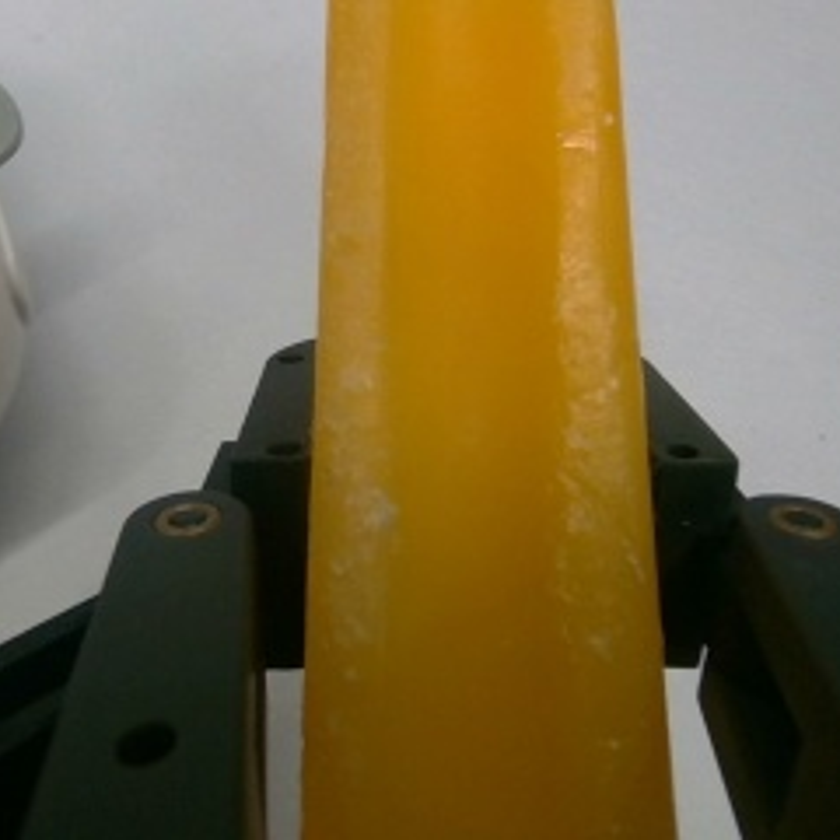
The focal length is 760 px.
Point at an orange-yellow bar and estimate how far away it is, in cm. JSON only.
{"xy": [481, 656], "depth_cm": 6.9}
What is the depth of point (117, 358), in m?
0.185
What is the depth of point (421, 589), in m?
0.071
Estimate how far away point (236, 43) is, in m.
0.214
